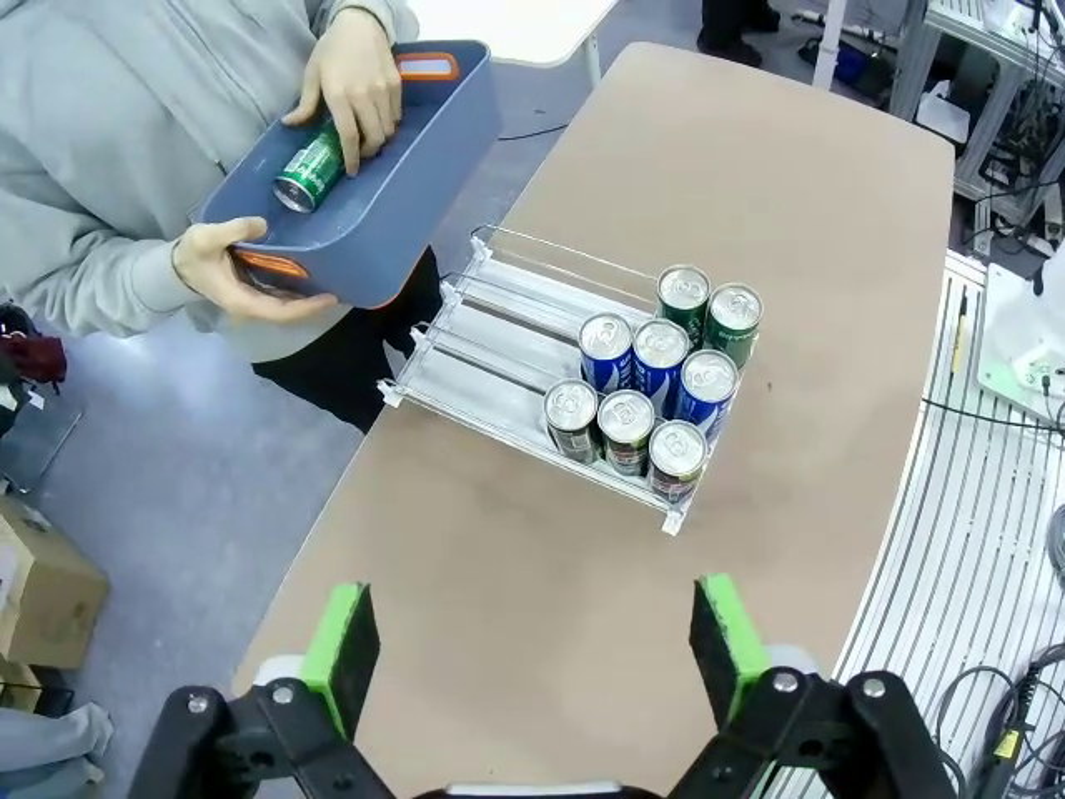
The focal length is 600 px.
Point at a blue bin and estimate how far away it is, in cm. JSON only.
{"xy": [356, 248], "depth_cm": 44.1}
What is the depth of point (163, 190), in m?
0.489
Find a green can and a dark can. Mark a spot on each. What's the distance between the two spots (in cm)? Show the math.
Green can: pixel (312, 173), depth ≈ 51.9 cm
Dark can: pixel (626, 411), depth ≈ 53.7 cm
Difference across the image ≈ 37.4 cm
Depth difference = 53.7 - 51.9 = 1.8 cm
Distance = sqrt(difference across the image^2 + depth difference^2) = sqrt(37.4^2 + 1.8^2) = 37.4 cm
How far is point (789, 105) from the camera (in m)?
0.815
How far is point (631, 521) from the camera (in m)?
0.623
